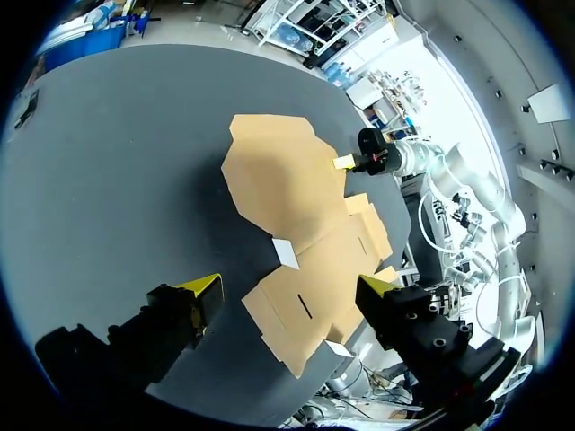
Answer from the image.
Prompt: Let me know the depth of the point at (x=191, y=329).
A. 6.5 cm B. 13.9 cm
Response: A

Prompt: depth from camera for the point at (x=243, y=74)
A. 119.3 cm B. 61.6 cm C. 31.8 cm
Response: C

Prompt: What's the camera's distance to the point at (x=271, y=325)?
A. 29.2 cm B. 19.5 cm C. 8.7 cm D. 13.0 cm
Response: B

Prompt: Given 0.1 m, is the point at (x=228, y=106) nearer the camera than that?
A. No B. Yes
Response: A

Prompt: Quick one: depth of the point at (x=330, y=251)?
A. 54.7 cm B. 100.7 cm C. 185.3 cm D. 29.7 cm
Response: D

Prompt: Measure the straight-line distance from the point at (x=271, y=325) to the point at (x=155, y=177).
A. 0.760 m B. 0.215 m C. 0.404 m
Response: B

